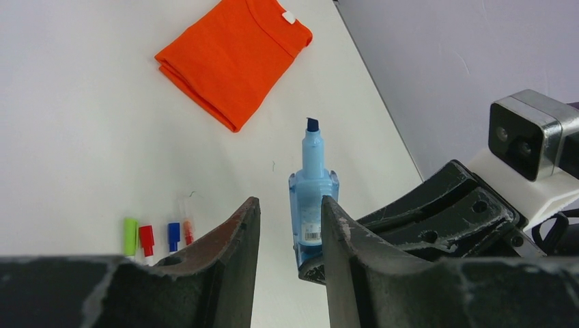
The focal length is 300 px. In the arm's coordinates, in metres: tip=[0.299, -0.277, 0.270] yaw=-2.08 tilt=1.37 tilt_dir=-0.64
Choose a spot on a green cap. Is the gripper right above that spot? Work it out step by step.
Green cap: at (131, 223)
Spot straight below the gripper: (177, 261)
Offset right in the picture ≈ -0.058 m
Offset up in the picture ≈ 0.035 m
Picture right, in the arm's axes = (cos(yaw), sin(yaw)) = (cos(-2.08), sin(-2.08)) = (-0.487, -0.873)
Picture up, in the arm's axes = (-sin(yaw), cos(yaw)) = (0.873, -0.487)
Move = offset right × picture right + offset up × picture up = -0.058 × (-0.487, -0.873) + 0.035 × (0.873, -0.487) = (0.059, 0.034) m
New position = tip + move = (0.299, -0.277) + (0.059, 0.034) = (0.358, -0.243) m
Distance to move = √(0.059² + 0.034²) = 0.068 m
Lined up (within 0.02 m)? 0.068 ≥ 0.02, so no
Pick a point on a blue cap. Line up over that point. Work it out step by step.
Blue cap: at (173, 227)
Spot straight below the gripper: (177, 261)
Offset right in the picture ≈ -0.012 m
Offset up in the picture ≈ 0.037 m
Picture right, in the arm's axes = (cos(yaw), sin(yaw)) = (cos(-2.08), sin(-2.08)) = (-0.487, -0.873)
Picture up, in the arm's axes = (-sin(yaw), cos(yaw)) = (0.873, -0.487)
Move = offset right × picture right + offset up × picture up = -0.012 × (-0.487, -0.873) + 0.037 × (0.873, -0.487) = (0.038, -0.008) m
New position = tip + move = (0.299, -0.277) + (0.038, -0.008) = (0.337, -0.285) m
Distance to move = √(0.038² + (-0.008)²) = 0.039 m
Already lined up (within 0.02 m)? 0.039 ≥ 0.02, so no
